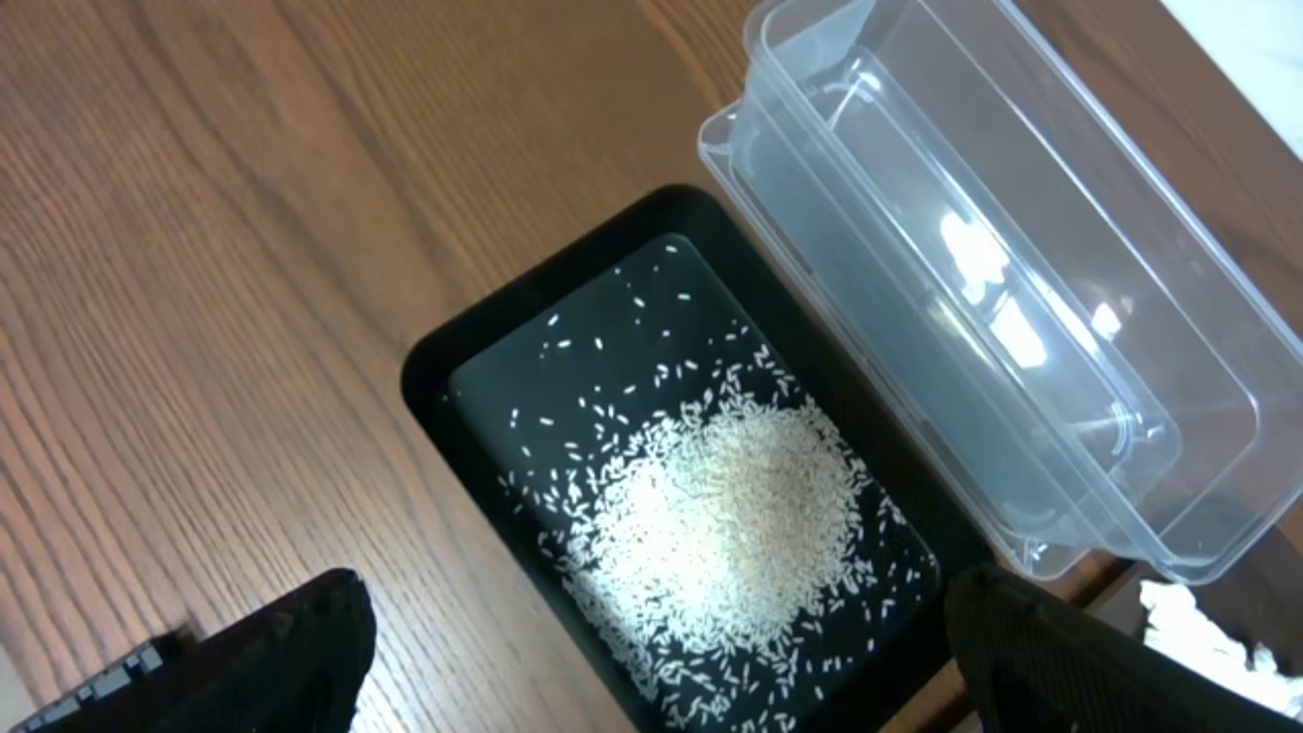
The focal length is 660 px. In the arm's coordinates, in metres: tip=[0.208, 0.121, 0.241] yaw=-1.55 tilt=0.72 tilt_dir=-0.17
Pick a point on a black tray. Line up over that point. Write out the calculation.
Black tray: pixel (676, 214)
Going straight down, the gripper lands at: (573, 555)
Error right in the image ~ 0.050 m
Error up in the image ~ 0.185 m
Image right, in the arm's axes = (cos(yaw), sin(yaw)) = (cos(-1.55), sin(-1.55)) = (0.021, -1.000)
Image up, in the arm's axes = (-sin(yaw), cos(yaw)) = (1.000, 0.021)
Move = error right * image right + error up * image up = 0.050 * (0.021, -1.000) + 0.185 * (1.000, 0.021) = (0.186, -0.046) m
Goal = tip + move = (0.208, 0.121) + (0.186, -0.046) = (0.394, 0.075) m
Length of the move = sqrt(0.186**2 + (-0.046)**2) = 0.192 m
Lined up before moving (within 0.02 m)? 0.192 >= 0.02, so no
